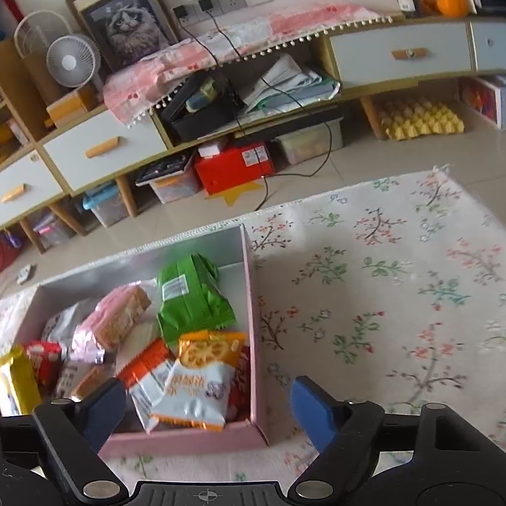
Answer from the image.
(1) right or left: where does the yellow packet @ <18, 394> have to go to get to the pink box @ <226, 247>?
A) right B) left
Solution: A
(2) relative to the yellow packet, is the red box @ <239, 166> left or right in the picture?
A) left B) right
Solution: B
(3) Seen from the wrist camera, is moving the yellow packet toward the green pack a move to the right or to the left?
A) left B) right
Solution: B
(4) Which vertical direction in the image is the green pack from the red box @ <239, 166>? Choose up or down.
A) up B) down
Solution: B
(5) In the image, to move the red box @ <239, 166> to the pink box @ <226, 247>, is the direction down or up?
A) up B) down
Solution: B
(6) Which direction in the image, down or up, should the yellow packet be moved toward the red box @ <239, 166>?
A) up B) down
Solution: A
